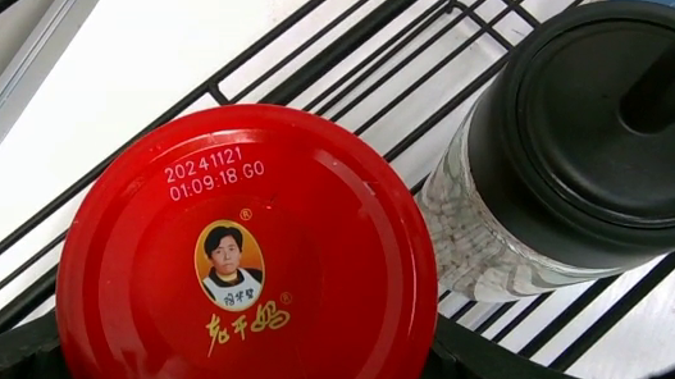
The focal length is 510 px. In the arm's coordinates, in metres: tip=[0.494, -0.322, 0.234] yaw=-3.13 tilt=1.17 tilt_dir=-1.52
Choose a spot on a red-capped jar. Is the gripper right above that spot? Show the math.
Red-capped jar: pixel (247, 291)
Going straight down, the gripper lands at: (260, 284)
Gap right in the image ≈ 0.006 m (measured parallel to the ground, though from here the point appears left of the landing spot)
Gap up in the image ≈ -0.011 m
Image right, in the arm's axes = (cos(yaw), sin(yaw)) = (cos(-3.13), sin(-3.13)) = (-1.000, -0.012)
Image up, in the arm's axes = (-sin(yaw), cos(yaw)) = (0.012, -1.000)
Move = gap right × image right + gap up × image up = 0.006 × (-1.000, -0.012) + (-0.011) × (0.012, -1.000) = (-0.006, 0.011) m
New position = tip + move = (0.494, -0.322) + (-0.006, 0.011) = (0.488, -0.311) m
Length of the move = √((-0.006)² + 0.011²) = 0.013 m
Lined up (within 0.02 m)? 0.013 < 0.02, so yes
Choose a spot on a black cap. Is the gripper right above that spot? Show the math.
Black cap: pixel (580, 131)
Going straight down, the gripper lands at: (260, 284)
Gap right in the image ≈ 0.076 m
Gap up in the image ≈ 0.026 m
Image right, in the arm's axes = (cos(yaw), sin(yaw)) = (cos(-3.13), sin(-3.13)) = (-1.000, -0.012)
Image up, in the arm's axes = (-sin(yaw), cos(yaw)) = (0.012, -1.000)
Move = gap right × image right + gap up × image up = 0.076 × (-1.000, -0.012) + 0.026 × (0.012, -1.000) = (-0.076, -0.027) m
New position = tip + move = (0.494, -0.322) + (-0.076, -0.027) = (0.418, -0.349) m
Length of the move = √((-0.076)² + (-0.027)²) = 0.081 m
Lined up (within 0.02 m)? 0.081 ≥ 0.02, so no
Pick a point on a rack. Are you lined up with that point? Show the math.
Rack: pixel (390, 54)
Going straight down, the gripper lands at: (260, 284)
Gap right in the image ≈ 0.072 m
Gap up in the image ≈ 0.217 m
Image right, in the arm's axes = (cos(yaw), sin(yaw)) = (cos(-3.13), sin(-3.13)) = (-1.000, -0.012)
Image up, in the arm's axes = (-sin(yaw), cos(yaw)) = (0.012, -1.000)
Move = gap right × image right + gap up × image up = 0.072 × (-1.000, -0.012) + 0.217 × (0.012, -1.000) = (-0.069, -0.218) m
New position = tip + move = (0.494, -0.322) + (-0.069, -0.218) = (0.425, -0.540) m
Length of the move = √((-0.069)² + (-0.218)²) = 0.229 m
Lined up (within 0.02 m)? 0.229 ≥ 0.02, so no
